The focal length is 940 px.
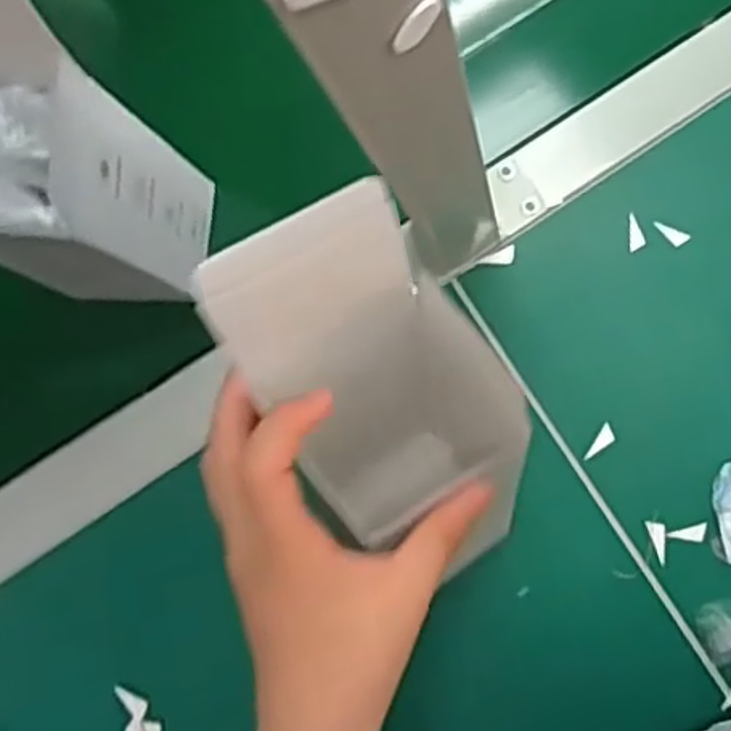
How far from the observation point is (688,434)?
50.7 cm

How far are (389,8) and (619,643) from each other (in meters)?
0.40

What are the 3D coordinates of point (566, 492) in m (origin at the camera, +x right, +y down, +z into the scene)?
(0.113, 0.068, 0.516)

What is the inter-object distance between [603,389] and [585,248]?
0.264 feet

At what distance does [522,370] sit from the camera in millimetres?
523

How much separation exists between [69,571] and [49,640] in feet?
0.12

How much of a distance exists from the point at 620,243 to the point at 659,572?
0.18 metres

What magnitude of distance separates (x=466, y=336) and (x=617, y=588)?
0.518 ft

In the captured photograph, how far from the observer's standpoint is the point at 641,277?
20.20 inches

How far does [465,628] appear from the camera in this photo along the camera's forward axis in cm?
51.7

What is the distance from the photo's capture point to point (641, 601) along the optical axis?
1.665 feet

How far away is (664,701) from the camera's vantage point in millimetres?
505

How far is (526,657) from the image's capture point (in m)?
0.52

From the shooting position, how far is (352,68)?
0.746ft

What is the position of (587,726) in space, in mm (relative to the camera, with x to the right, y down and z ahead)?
(121, 186, 513)

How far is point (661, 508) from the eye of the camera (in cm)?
50.4

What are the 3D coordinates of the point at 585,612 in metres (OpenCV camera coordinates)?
(0.122, 0.130, 0.514)
